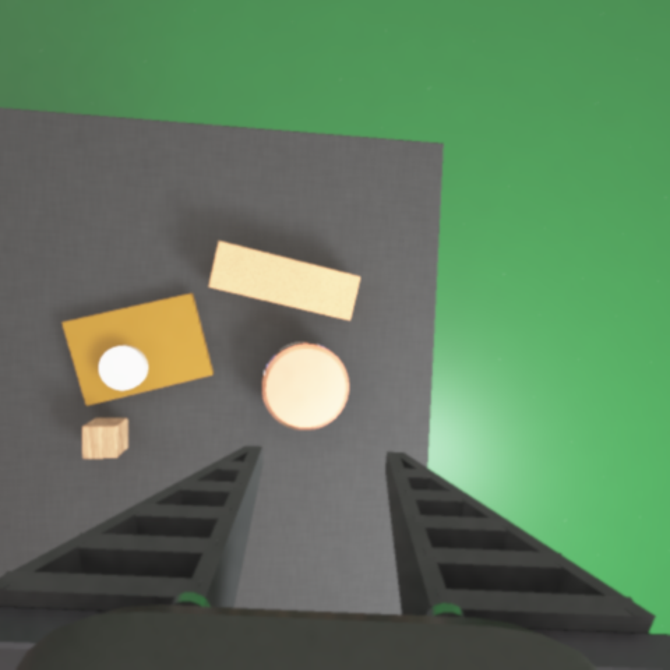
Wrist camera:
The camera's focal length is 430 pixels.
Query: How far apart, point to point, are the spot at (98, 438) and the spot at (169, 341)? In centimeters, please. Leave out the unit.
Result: 11
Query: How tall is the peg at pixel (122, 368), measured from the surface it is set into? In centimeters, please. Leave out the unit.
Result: 1
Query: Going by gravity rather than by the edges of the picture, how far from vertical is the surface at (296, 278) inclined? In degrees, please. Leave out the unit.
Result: 90
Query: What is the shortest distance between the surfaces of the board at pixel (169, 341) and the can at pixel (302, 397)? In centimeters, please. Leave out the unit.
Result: 5
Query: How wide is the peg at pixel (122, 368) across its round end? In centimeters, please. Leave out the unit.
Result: 4
